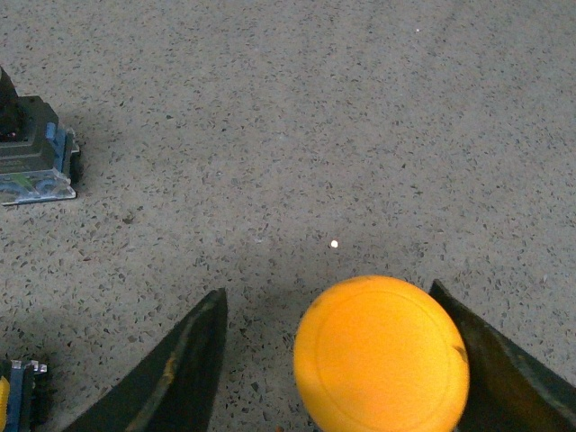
How far are you from the yellow cap near (381, 360)? Measure from the fingertips. A rough figure will do. Reply in plain English.
3 centimeters in a straight line.
